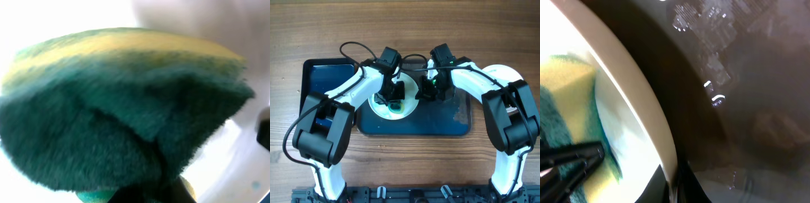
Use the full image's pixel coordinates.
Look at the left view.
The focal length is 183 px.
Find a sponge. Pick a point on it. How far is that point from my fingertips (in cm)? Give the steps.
Where the fingertips would meet: pixel (151, 167), depth ≈ 9.5 cm
Sponge: pixel (113, 113), depth ≈ 7.2 cm
Ahead = object depth - fingertip depth = 7.2 - 9.5 = -2.3 cm
Right of the fingertips ≈ -1.4 cm
Down from the fingertips ≈ -2.9 cm
Distance = √(ahead² + right² + down²) = √((-2.3)² + (-1.4)² + (-2.9)²) = 4.0 cm
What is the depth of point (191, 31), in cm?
8.3
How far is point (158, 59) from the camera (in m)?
0.07
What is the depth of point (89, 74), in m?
0.07
